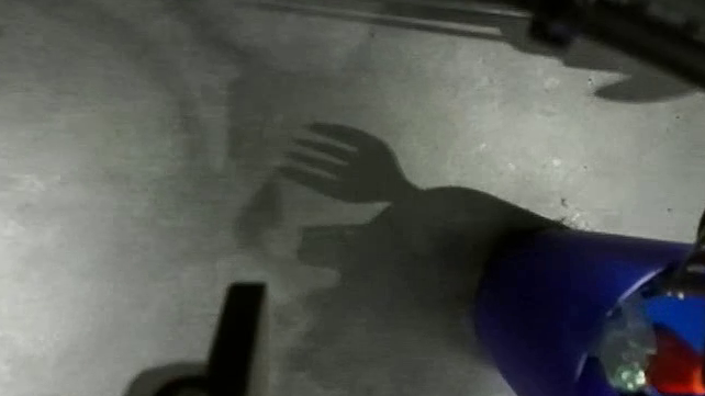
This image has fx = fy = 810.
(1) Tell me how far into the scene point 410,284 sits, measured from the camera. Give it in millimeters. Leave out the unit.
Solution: 300
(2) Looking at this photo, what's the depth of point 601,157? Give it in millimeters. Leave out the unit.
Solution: 311
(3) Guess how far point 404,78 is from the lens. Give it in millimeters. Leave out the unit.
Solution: 290
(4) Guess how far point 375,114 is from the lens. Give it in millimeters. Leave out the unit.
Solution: 290
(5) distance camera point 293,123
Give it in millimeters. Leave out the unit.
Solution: 284
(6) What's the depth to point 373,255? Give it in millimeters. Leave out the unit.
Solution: 295
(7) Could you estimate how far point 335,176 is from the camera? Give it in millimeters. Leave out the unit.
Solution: 289
